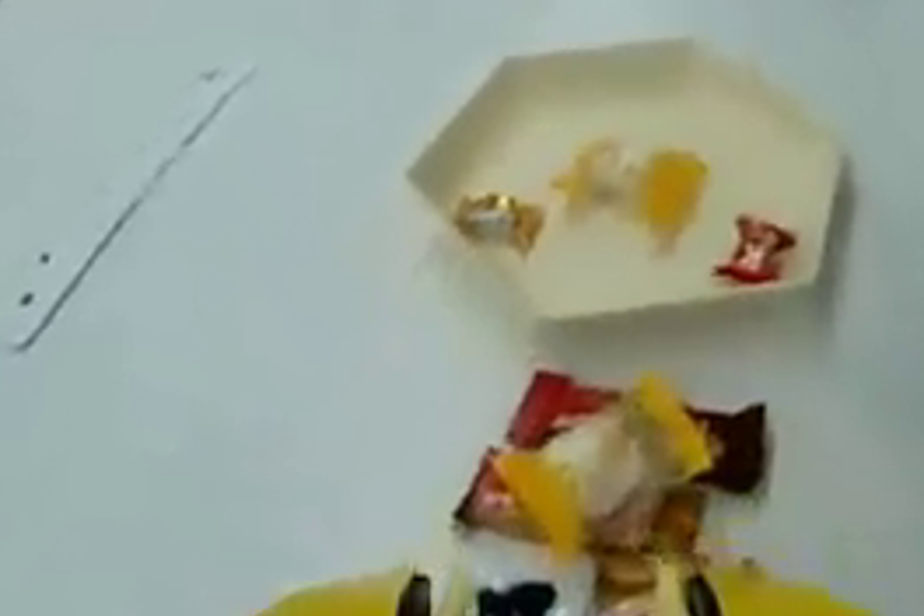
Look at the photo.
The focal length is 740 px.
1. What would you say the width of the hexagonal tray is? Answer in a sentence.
The width across the hexagonal tray works out to 0.215 metres.
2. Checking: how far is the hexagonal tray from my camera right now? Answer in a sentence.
From the look of it, the hexagonal tray is 0.430 metres from the camera.
